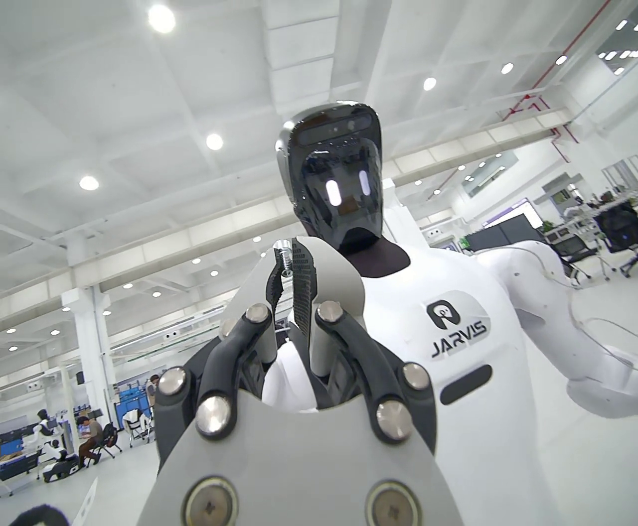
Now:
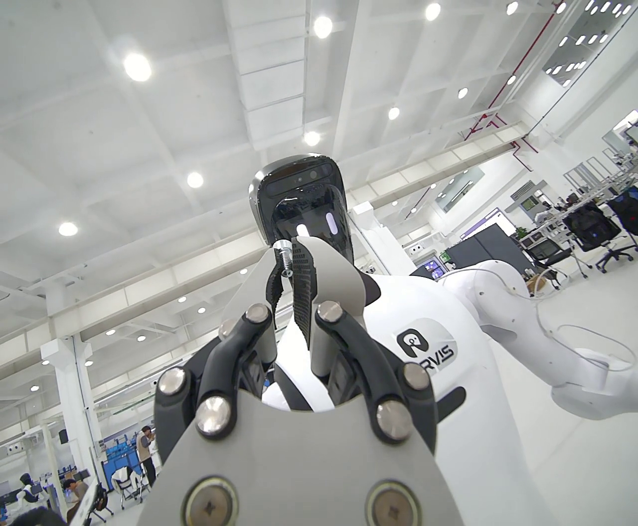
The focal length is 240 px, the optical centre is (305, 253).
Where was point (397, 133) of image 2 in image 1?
[430, 106]
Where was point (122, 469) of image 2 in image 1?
[133, 411]
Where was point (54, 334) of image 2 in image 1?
[74, 283]
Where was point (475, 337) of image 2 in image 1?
[509, 316]
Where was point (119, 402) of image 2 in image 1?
[133, 351]
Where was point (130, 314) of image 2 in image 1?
[148, 270]
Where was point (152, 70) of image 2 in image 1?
[176, 21]
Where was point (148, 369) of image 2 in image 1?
[161, 323]
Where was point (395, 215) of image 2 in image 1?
[417, 196]
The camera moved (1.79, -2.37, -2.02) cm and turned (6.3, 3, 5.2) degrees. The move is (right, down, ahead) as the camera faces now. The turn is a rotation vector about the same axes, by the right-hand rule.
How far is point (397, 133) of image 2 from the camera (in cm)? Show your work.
Match in image 1: (430, 106)
Lens distortion: too large to triangulate
Depth: about 524.9 cm
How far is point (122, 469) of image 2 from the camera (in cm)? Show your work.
Match in image 1: (133, 411)
Lens distortion: too large to triangulate
Depth: about 374.9 cm
